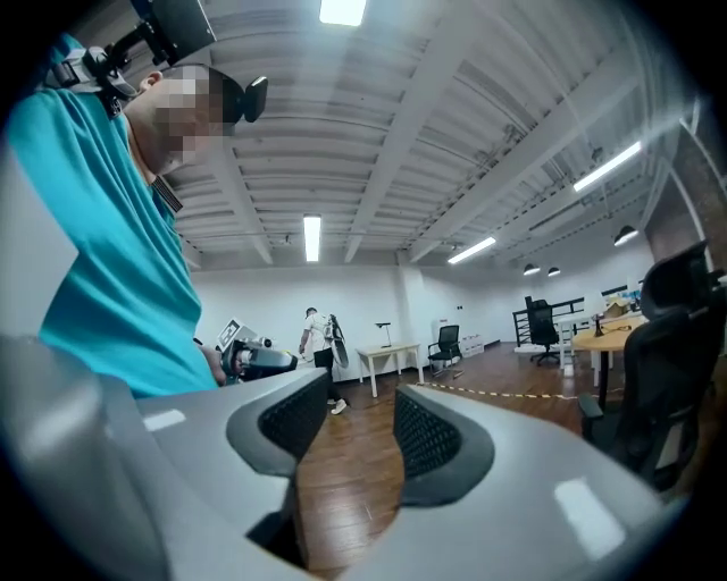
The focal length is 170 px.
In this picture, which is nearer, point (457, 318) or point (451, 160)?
point (451, 160)

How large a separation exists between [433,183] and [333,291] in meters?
2.900

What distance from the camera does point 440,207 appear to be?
9.620 ft

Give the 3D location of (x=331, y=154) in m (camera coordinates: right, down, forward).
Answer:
(-0.440, -1.648, 1.859)

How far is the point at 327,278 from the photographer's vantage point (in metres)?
3.856

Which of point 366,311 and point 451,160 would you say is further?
point 366,311

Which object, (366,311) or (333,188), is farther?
(366,311)

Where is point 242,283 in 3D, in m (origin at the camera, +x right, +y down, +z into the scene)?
(-2.783, -0.009, 3.378)

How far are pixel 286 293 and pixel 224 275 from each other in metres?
1.616

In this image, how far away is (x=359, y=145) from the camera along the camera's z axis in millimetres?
1781

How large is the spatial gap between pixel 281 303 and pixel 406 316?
285.7 cm

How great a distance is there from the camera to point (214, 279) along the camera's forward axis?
321.5 cm

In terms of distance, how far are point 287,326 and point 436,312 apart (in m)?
3.480

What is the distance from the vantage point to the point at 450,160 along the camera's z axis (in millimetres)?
1987

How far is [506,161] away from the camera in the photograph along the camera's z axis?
1.768 meters

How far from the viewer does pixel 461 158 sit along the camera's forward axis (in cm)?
192.8

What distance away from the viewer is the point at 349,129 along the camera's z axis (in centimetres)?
156.3

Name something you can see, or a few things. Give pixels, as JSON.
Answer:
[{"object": "standing person", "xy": [314, 339]}]
